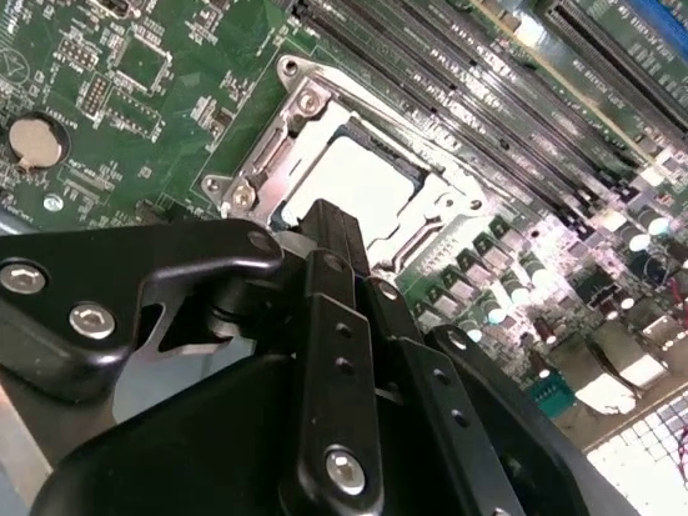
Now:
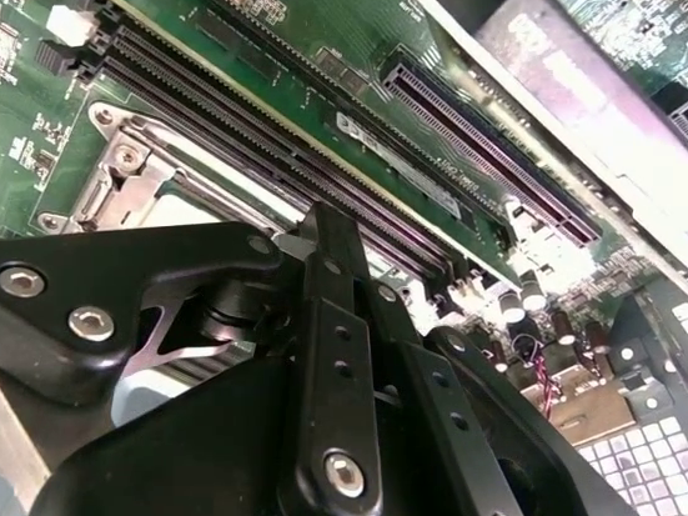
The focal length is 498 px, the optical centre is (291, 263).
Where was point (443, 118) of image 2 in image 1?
[592, 40]
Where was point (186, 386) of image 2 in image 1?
hidden
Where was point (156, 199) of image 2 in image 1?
[328, 144]
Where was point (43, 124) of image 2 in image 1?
[230, 81]
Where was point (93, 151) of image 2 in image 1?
[270, 106]
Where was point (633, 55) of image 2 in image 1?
out of view
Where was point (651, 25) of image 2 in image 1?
out of view
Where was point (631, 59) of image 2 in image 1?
out of view
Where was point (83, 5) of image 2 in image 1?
out of view
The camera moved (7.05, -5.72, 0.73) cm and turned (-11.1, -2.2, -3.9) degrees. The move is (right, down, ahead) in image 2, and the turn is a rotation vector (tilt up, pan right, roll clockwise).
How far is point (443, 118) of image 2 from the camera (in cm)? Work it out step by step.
Same point in image 1: (592, 40)
Lens distortion: small
Without the rotation = (592, 40) rotated by (11.1, 2.2, 3.9) degrees = (676, -71)
Parallax in x = 676 - 443 = 233 px
Pixels from centre = 676 - 291 = 385 px
Depth = (focal length * move right - pixels from centre * move ahead) / parallax = (498 * 7.05 - 385 * 0.73) / 233 = (3510.9 - 281.05) / 233 = 3229.85 / 233 = 13.9 cm
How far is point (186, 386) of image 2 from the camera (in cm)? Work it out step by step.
Same point in image 1: hidden, so can't triangulate
Depth: about 25.2 cm
